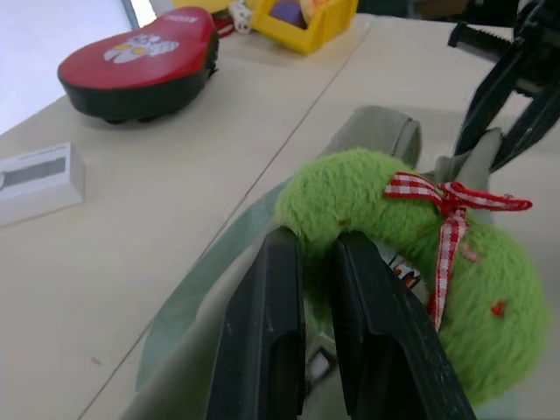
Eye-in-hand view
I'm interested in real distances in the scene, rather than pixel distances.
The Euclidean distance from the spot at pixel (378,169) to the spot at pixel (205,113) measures 41.8 cm.
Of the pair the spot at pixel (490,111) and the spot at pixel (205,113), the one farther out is the spot at pixel (205,113).
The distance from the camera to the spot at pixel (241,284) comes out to 7.3 cm.
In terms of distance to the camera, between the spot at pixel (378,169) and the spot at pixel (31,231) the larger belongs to the spot at pixel (31,231).
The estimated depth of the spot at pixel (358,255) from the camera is 7.7 cm.
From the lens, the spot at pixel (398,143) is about 17.5 cm away.
